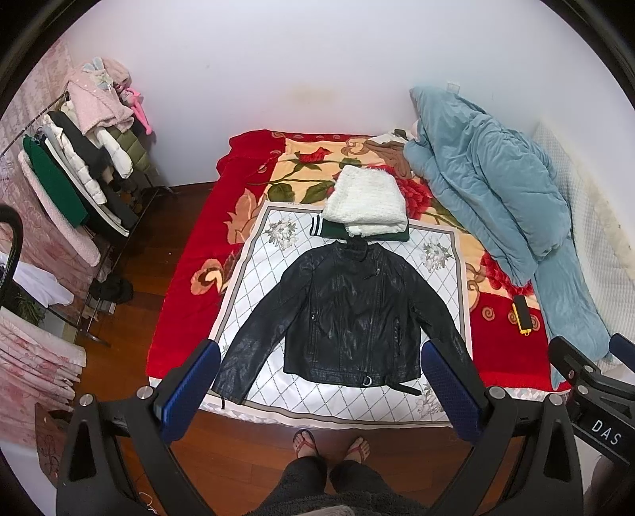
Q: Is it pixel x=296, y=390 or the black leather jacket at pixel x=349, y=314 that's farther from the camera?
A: the black leather jacket at pixel x=349, y=314
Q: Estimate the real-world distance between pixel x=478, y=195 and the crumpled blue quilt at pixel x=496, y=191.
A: 9.3 cm
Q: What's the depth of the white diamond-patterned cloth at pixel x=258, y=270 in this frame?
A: 87.3 cm
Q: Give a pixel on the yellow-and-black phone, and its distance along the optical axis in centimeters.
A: x=521, y=316, 75.4 cm
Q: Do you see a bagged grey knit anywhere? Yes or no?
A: no
